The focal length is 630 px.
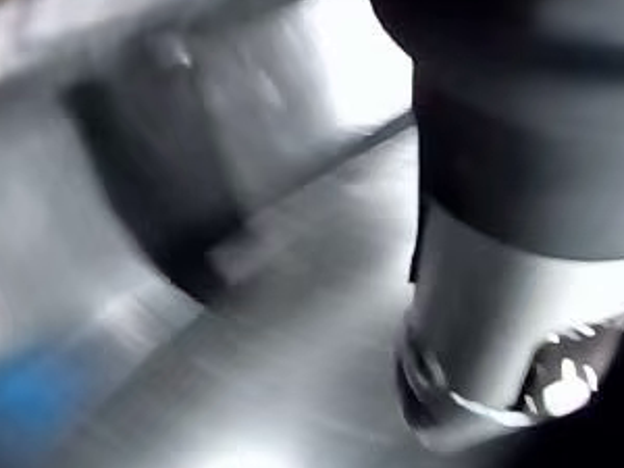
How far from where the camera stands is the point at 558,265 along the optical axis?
0.081m

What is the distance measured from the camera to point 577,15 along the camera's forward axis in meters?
0.057

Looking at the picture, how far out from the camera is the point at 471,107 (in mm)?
67

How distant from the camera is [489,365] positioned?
0.332ft

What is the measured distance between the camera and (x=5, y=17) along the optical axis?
104 mm

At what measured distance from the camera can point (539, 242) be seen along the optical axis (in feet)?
0.258

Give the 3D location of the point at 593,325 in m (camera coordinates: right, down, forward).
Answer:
(0.038, 0.012, 0.092)

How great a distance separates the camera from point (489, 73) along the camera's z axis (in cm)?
6.3

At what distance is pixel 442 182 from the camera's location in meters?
0.080

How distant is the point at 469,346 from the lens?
0.099 metres
